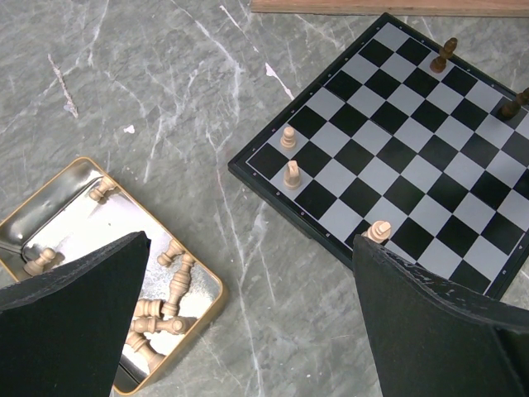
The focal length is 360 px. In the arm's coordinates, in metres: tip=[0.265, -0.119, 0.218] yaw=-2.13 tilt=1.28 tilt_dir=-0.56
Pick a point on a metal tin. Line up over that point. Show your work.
Metal tin: at (61, 221)
Spot straight below the gripper: (257, 301)
Offset right in the picture ~ -0.200 m
Offset up in the picture ~ 0.075 m
Picture right, in the arm's axes = (cos(yaw), sin(yaw)) = (cos(-2.13), sin(-2.13)) = (-0.531, -0.848)
Picture up, in the arm's axes = (-sin(yaw), cos(yaw)) = (0.848, -0.531)
Move = offset right * picture right + offset up * picture up = -0.200 * (-0.531, -0.848) + 0.075 * (0.848, -0.531) = (0.170, 0.130) m
Goal = tip + move = (0.265, -0.119) + (0.170, 0.130) = (0.435, 0.011) m
Length of the move = sqrt(0.170**2 + 0.130**2) = 0.214 m
Lined up already (within 0.02 m)? 0.214 >= 0.02, so no
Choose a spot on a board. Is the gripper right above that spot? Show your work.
Board: at (409, 155)
Spot straight below the gripper: (257, 301)
Offset right in the picture ~ 0.157 m
Offset up in the picture ~ 0.148 m
Picture right, in the arm's axes = (cos(yaw), sin(yaw)) = (cos(-2.13), sin(-2.13)) = (-0.531, -0.848)
Picture up, in the arm's axes = (-sin(yaw), cos(yaw)) = (0.848, -0.531)
Move = offset right * picture right + offset up * picture up = 0.157 * (-0.531, -0.848) + 0.148 * (0.848, -0.531) = (0.042, -0.212) m
Goal = tip + move = (0.265, -0.119) + (0.042, -0.212) = (0.307, -0.331) m
Length of the move = sqrt(0.042**2 + (-0.212)**2) = 0.216 m
Lined up (within 0.02 m)? 0.216 >= 0.02, so no
